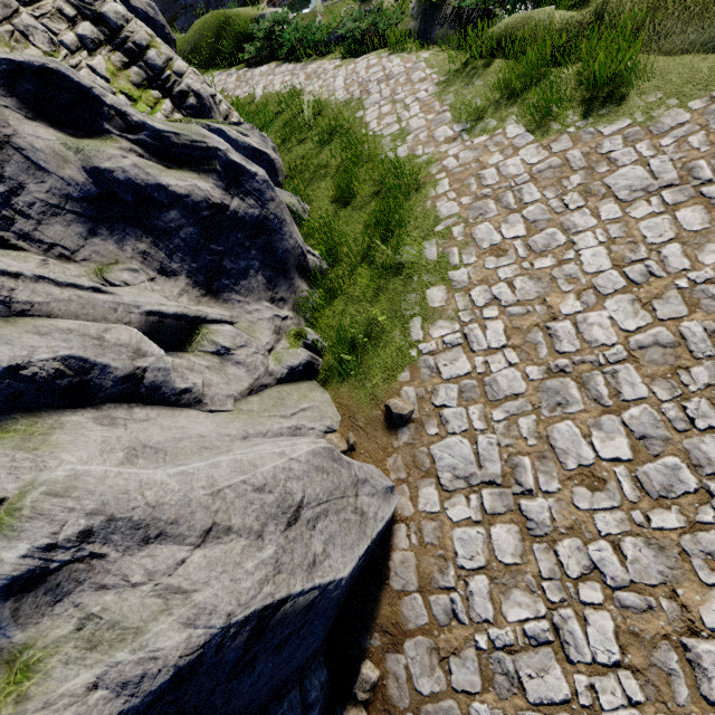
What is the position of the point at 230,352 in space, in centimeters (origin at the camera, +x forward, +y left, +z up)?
(373, 132, 5)

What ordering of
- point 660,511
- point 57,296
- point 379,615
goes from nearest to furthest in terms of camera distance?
point 57,296, point 660,511, point 379,615

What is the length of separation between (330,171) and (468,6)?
18.2 ft

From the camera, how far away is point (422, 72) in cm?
786

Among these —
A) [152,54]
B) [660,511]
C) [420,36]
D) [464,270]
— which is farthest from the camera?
[420,36]

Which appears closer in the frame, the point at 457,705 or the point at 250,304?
the point at 457,705

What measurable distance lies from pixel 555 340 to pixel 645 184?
2.24m

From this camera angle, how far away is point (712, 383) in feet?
10.5

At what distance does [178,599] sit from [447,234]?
4835 mm

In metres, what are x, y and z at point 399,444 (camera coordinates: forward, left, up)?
(3.91, -0.46, -0.95)

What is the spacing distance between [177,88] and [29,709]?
9157mm

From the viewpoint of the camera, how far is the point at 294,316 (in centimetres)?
463

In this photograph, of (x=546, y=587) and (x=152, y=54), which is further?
(x=152, y=54)

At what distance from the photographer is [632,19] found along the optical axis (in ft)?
17.1

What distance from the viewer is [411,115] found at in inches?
278

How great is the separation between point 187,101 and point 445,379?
776cm

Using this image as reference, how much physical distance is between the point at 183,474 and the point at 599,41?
305 inches

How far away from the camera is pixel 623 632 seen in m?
2.85

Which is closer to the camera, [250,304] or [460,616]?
[460,616]

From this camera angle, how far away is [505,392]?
3.80 meters

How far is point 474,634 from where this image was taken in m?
3.18

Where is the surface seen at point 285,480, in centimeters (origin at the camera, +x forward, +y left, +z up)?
(218, 44, -75)

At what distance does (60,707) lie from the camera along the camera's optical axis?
1.23 m
